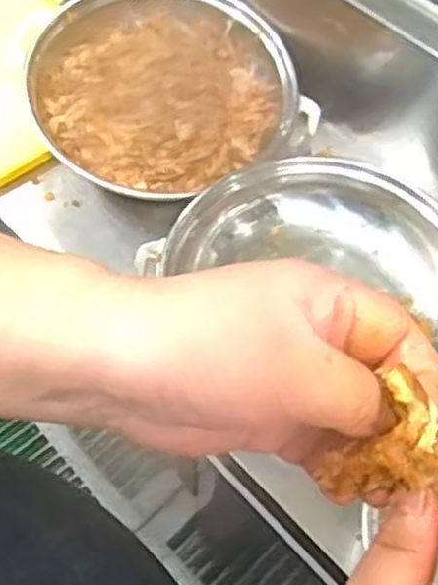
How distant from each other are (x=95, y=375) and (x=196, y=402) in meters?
0.039

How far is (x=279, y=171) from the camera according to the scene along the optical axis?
781mm

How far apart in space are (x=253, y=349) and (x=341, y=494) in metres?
0.078

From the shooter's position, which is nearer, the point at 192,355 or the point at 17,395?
the point at 192,355

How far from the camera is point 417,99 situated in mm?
915

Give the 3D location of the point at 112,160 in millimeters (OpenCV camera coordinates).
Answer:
(-113, -141, 797)

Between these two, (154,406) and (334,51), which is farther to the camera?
(334,51)

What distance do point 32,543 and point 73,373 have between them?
0.077 metres

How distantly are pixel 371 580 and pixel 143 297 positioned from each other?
0.134 metres

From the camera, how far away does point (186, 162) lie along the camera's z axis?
0.799 metres

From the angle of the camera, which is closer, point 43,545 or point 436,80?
point 43,545

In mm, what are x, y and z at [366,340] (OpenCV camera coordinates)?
(58, 19, 305)

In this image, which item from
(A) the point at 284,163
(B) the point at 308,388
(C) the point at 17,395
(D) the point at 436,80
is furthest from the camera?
(D) the point at 436,80

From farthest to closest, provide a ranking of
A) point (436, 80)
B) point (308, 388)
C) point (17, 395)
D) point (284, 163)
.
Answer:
point (436, 80), point (284, 163), point (17, 395), point (308, 388)

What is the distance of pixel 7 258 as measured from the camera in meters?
0.299

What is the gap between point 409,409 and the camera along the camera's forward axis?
28.1 centimetres

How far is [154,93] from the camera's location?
79.7cm

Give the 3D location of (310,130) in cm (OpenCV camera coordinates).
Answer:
(9.9, -17.7, 83.8)

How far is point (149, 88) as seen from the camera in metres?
0.799

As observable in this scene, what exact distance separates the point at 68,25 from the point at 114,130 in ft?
0.520

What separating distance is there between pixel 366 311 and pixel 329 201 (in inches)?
19.19

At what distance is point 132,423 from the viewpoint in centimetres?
30.2

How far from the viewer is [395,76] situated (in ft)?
2.983
